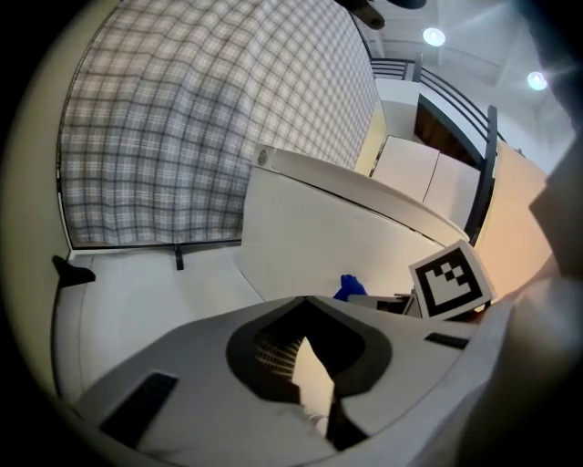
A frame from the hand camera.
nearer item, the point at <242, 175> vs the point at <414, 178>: The point at <242, 175>.
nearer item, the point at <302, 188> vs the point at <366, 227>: The point at <366, 227>.
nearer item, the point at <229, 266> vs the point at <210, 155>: The point at <210, 155>.
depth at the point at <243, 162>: 51.2 centimetres.
